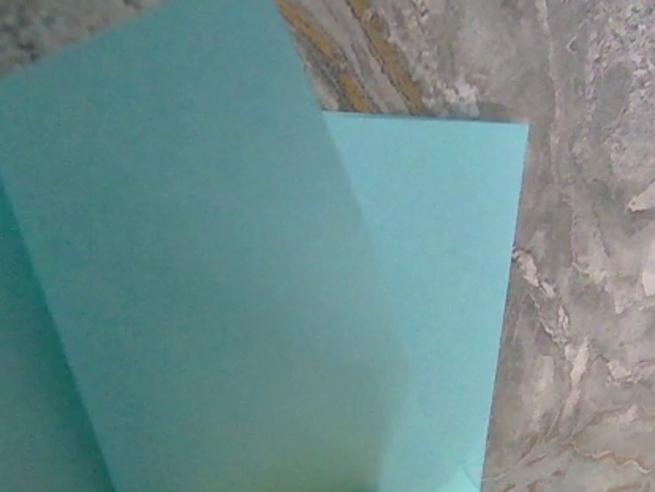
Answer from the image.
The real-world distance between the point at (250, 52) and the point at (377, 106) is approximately 2.0 centimeters.
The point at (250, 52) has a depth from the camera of 6.1 centimeters.
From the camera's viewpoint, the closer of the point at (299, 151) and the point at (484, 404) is the point at (299, 151).
